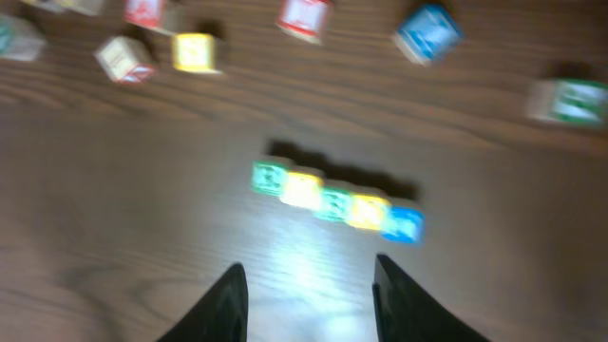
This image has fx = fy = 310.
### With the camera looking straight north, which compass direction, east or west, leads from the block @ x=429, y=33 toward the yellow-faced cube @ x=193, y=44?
west

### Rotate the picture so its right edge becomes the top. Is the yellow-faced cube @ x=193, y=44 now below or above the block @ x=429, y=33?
below

